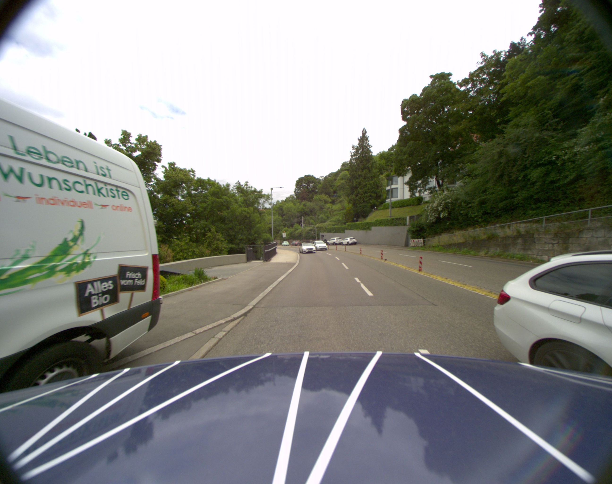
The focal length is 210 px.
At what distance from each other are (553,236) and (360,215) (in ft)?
152

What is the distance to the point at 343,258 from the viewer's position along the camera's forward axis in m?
19.5

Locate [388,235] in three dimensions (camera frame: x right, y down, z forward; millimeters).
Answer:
(13122, -1497, 34657)

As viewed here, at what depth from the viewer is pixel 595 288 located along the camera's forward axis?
66.7 inches

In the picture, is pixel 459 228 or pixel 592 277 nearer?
pixel 592 277

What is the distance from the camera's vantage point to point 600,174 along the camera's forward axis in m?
10.0

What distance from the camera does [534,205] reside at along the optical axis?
517 inches

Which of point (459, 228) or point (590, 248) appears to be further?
point (459, 228)

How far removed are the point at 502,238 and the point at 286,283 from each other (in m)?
14.2

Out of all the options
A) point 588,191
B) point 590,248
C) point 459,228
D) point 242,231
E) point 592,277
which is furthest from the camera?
point 242,231

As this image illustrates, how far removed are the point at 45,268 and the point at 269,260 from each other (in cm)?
1705

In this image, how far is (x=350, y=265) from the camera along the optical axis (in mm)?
14140

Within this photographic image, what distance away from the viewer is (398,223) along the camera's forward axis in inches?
1300

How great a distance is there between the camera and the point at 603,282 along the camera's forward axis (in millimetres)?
1767

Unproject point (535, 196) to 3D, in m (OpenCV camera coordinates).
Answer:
(13.66, -2.88, 12.87)

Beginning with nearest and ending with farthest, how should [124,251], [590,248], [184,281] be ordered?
[124,251]
[184,281]
[590,248]

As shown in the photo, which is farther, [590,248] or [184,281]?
[590,248]

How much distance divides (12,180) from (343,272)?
1088cm

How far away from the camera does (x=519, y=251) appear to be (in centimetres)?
1229

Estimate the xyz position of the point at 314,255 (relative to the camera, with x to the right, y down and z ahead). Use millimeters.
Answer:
(891, 1264, 25625)

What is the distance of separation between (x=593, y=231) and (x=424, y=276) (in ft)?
23.3

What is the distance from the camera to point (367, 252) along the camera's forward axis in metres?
24.9

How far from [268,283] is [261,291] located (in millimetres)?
1447
